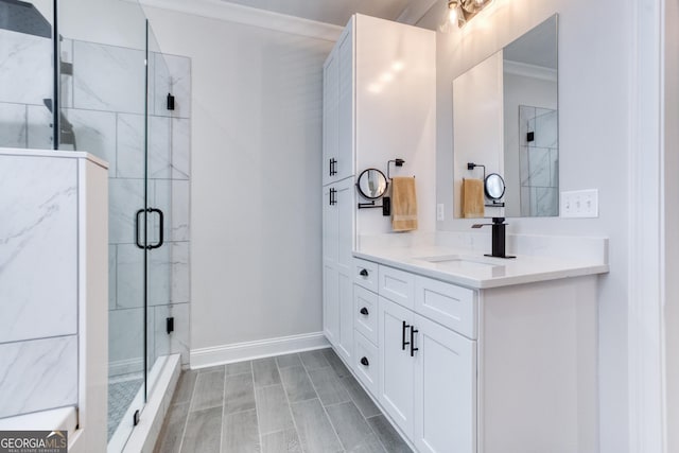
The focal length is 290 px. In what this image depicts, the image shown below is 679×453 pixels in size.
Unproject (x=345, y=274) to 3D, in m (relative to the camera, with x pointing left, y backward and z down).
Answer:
(-0.04, -1.99, 0.33)

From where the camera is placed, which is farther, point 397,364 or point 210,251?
point 210,251

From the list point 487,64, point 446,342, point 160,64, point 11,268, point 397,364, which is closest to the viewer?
point 11,268

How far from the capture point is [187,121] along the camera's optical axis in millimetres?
2172

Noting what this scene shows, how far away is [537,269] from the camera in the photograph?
1038 mm

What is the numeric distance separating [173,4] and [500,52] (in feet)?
7.47

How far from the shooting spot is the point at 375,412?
1.67 m

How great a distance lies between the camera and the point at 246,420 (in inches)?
63.0

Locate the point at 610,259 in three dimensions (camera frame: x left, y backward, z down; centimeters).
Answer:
(-105, -113, 13)

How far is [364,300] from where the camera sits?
1.69 m

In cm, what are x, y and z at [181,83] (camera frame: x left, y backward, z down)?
(117, -217, -107)

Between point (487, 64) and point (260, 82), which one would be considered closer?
point (487, 64)

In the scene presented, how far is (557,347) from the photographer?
1.05m

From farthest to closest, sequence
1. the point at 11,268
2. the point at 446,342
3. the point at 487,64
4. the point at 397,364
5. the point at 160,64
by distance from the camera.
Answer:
1. the point at 160,64
2. the point at 487,64
3. the point at 397,364
4. the point at 446,342
5. the point at 11,268

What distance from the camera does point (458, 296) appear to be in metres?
0.99

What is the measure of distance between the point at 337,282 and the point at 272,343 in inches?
31.3

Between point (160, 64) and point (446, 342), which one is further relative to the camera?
point (160, 64)

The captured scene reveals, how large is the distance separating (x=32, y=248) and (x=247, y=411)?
1379mm

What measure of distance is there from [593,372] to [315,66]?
2.65m

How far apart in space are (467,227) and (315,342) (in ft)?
5.09

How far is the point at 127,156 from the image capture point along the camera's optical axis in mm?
1650

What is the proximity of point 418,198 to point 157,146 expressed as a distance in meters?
1.83

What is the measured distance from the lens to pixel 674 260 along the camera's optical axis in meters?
1.01
